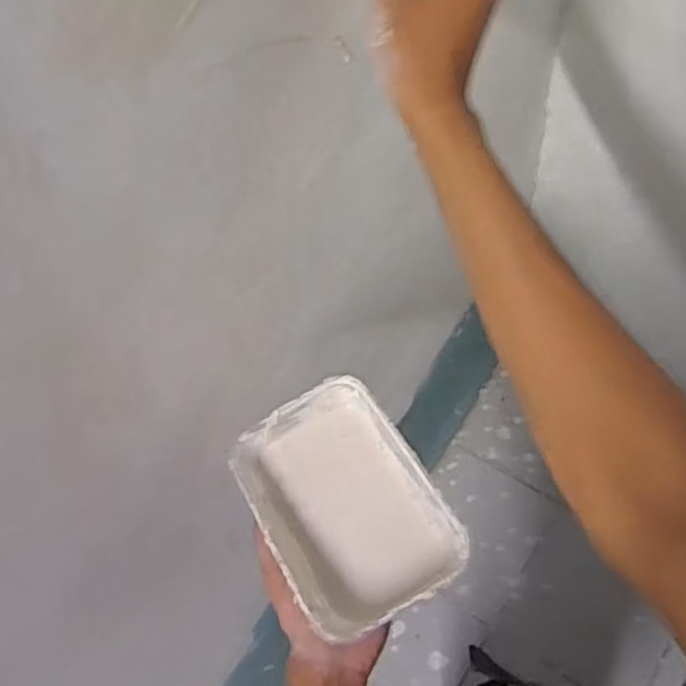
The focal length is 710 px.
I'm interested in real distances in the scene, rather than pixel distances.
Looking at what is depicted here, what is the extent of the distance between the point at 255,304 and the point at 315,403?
9.2cm

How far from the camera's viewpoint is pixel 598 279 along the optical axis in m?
1.305

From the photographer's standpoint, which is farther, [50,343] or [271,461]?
[271,461]

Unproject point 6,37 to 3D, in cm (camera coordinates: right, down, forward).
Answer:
(-14.0, -12.7, 29.6)

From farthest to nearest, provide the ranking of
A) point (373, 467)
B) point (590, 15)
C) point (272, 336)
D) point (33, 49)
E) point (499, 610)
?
1. point (499, 610)
2. point (590, 15)
3. point (272, 336)
4. point (373, 467)
5. point (33, 49)

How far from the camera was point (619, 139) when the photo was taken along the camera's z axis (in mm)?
954

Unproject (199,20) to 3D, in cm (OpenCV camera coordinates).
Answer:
(-7.5, -16.8, 37.1)

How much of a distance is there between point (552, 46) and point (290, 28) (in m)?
0.533

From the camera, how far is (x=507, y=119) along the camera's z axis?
94.2cm

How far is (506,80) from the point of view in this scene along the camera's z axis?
894 millimetres

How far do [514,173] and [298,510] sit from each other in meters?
0.686

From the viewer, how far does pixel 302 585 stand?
504mm

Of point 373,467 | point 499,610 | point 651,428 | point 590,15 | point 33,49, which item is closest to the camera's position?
point 33,49

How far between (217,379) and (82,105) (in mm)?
271

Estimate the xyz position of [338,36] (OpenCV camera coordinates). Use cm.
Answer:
(-0.3, -21.4, 49.5)

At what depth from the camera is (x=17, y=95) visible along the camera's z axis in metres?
0.308

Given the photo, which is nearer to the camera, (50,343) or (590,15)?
(50,343)

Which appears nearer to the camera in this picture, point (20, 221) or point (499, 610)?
point (20, 221)

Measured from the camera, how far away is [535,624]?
4.779ft

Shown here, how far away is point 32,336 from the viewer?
374 millimetres

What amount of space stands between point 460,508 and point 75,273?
1.314 meters

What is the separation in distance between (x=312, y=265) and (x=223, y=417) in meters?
0.153

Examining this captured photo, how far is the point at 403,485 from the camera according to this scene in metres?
0.525
